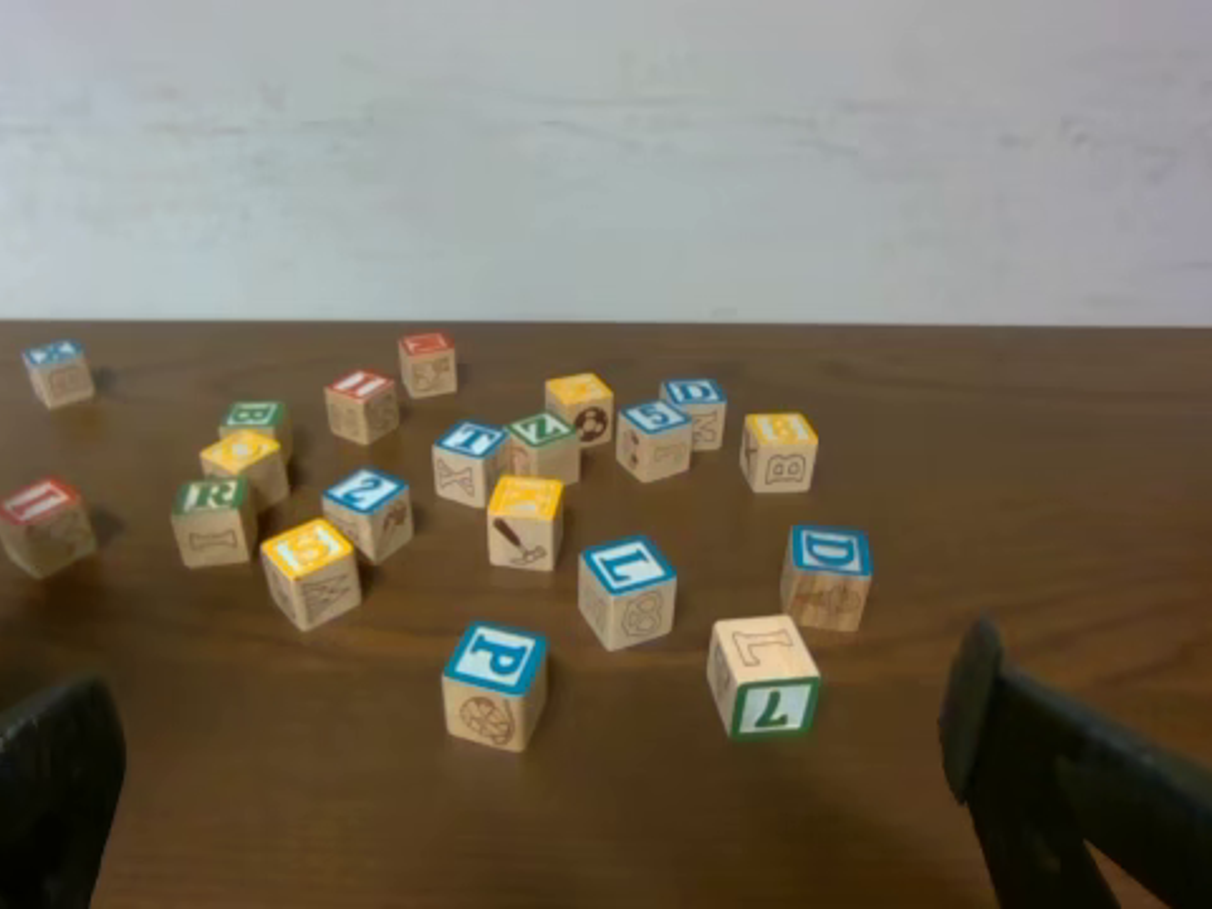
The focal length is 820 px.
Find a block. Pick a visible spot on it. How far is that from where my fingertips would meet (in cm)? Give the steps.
Where the fingertips would meet: at (525, 752), depth ≈ 9.5 cm
Block: at (493, 683), depth ≈ 28.0 cm
Forward = object depth − fingertip depth = 28.0 − 9.5 = 18.5 cm
Right of the fingertips ≈ -1.1 cm
Down from the fingertips ≈ 4.4 cm
Total distance = √(forward² + right² + down²) = √(18.5² + (-1.1)² + 4.4²) = 19.0 cm
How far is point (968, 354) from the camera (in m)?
0.571
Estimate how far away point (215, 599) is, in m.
0.366
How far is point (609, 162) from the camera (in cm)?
56.7
